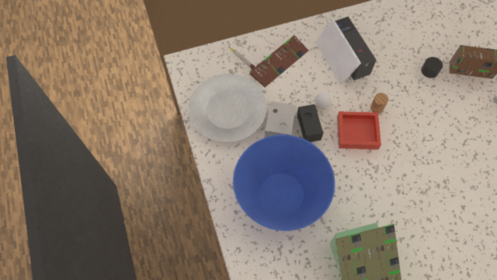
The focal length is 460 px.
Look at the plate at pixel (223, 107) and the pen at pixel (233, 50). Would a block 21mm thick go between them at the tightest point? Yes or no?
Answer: Yes.
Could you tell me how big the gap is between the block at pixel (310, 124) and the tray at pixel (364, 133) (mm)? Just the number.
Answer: 38
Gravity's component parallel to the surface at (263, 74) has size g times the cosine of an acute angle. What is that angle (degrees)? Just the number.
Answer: 75
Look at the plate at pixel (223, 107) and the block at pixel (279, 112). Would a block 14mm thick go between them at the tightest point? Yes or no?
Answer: No.
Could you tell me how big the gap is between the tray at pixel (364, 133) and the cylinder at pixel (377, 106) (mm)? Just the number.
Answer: 11
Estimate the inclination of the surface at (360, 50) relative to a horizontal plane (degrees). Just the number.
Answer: 0
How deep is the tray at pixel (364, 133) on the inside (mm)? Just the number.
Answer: 17
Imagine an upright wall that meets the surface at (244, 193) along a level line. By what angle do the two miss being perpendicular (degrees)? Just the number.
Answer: 59
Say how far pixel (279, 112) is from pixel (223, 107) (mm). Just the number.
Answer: 141
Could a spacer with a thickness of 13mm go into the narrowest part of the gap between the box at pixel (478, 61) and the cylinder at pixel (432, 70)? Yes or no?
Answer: Yes.
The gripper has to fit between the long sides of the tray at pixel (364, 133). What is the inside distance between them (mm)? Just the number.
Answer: 65
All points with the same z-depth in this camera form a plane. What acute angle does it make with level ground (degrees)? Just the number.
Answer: 25
